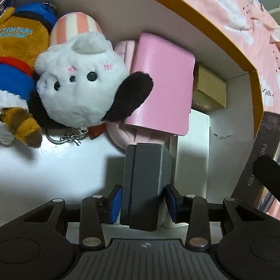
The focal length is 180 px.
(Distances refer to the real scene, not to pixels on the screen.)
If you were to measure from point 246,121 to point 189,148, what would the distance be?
3.25 inches

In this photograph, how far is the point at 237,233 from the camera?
5.8 cm

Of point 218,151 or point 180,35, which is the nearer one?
point 180,35

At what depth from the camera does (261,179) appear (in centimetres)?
10.6

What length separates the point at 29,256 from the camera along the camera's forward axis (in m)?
0.04

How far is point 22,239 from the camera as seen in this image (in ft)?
0.17

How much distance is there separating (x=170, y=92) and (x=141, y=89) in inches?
1.88

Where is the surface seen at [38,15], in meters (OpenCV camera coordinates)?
(-0.089, -0.108, 0.112)

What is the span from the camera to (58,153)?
0.534 feet

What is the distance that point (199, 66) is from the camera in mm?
204

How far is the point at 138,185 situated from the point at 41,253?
0.09m

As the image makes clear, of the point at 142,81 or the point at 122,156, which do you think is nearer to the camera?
the point at 142,81

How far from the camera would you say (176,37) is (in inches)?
6.66

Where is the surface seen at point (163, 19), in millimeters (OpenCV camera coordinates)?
(22, -117, 147)

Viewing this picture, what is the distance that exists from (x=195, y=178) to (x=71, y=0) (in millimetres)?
247

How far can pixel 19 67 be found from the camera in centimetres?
10.8

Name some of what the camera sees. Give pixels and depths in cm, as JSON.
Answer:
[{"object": "open cardboard box", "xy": [255, 85], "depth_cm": 19.3}, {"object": "smooth pink case", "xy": [162, 85], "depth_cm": 17.1}, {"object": "small tan box", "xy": [210, 90], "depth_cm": 21.0}, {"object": "matte dark grey box", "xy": [146, 180], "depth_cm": 13.2}, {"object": "blue jacket", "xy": [7, 63], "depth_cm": 9.9}]

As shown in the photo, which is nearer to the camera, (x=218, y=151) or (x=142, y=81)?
(x=142, y=81)
